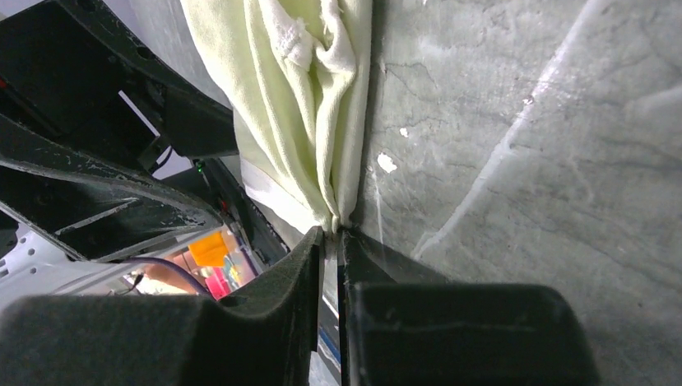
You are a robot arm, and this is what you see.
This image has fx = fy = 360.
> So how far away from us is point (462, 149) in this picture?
about 7.6 centimeters
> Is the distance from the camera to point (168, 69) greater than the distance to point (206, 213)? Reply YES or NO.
YES
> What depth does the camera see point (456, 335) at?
about 3.2 centimeters
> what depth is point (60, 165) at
about 14.7 centimeters
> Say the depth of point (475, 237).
about 8.4 centimeters
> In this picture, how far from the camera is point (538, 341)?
about 3.1 centimeters
